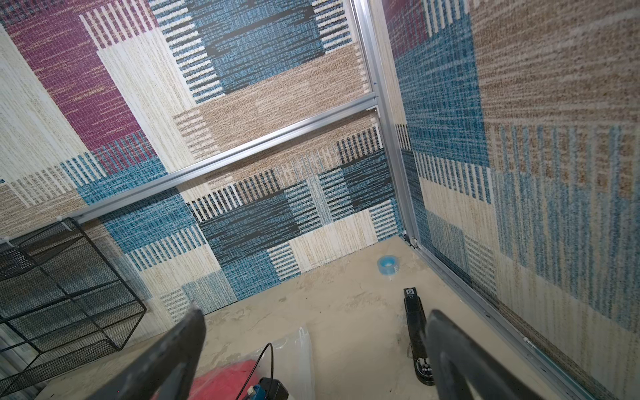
Give me the depth of the spot at pixel (553, 93). Tell me briefly.
Maybe 21.4cm.

Determine whether the spot at pixel (437, 364) is positioned farther from the camera than the spot at pixel (135, 291).
nope

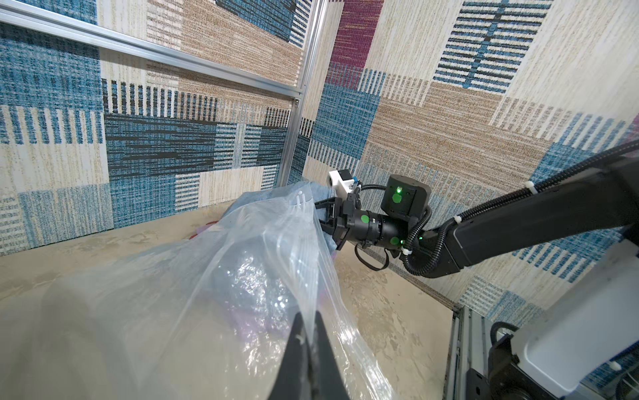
Give me the depth of the spot at pixel (252, 54). Tell me briefly.
Maybe 63.9cm.

Determine whether the spot at pixel (333, 70) is positioned farther from the camera than the spot at pixel (396, 357).
yep

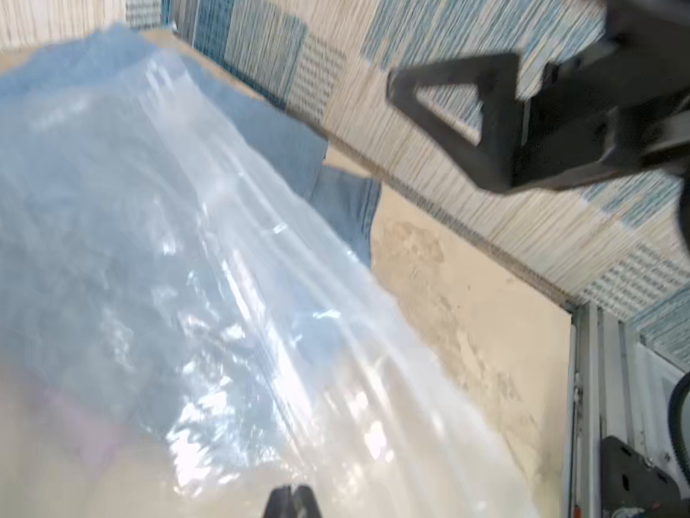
Give me the depth of the spot at pixel (609, 391). Tell me briefly.
Maybe 48.2cm.

Determine whether the spot at pixel (498, 227) is positioned farther from the camera than the spot at pixel (552, 491).
yep

